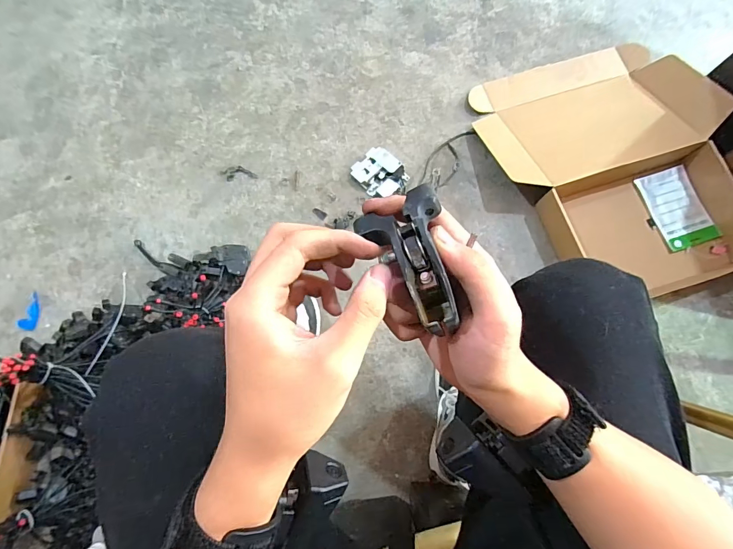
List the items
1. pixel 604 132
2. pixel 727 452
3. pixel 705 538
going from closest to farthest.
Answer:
pixel 705 538 < pixel 727 452 < pixel 604 132

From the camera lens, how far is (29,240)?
2.773 ft

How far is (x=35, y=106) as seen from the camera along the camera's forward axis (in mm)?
922

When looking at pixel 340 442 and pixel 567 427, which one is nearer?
pixel 567 427

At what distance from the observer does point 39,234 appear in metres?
0.848

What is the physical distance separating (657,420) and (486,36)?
0.959 metres

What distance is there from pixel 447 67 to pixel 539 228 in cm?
45.3

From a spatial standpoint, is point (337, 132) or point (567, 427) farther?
point (337, 132)

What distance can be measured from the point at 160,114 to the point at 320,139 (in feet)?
1.318

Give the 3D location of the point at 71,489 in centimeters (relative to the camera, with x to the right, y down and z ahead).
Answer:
(-56.7, 41.3, 72.0)

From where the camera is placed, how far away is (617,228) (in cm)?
86.7

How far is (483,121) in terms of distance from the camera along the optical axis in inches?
34.00

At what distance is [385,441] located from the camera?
749mm

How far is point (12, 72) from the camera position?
93.9 centimetres

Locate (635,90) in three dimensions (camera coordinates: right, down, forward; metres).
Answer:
(0.637, -0.436, 0.887)

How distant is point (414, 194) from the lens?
0.205m

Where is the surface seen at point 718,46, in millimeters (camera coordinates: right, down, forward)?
(870, -565, 928)

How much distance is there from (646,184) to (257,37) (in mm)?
999

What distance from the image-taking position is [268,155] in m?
0.876

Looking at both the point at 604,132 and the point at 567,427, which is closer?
the point at 567,427

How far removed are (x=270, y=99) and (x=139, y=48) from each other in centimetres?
38.2

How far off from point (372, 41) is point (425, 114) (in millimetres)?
245

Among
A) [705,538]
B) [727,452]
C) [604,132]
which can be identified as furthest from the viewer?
[604,132]
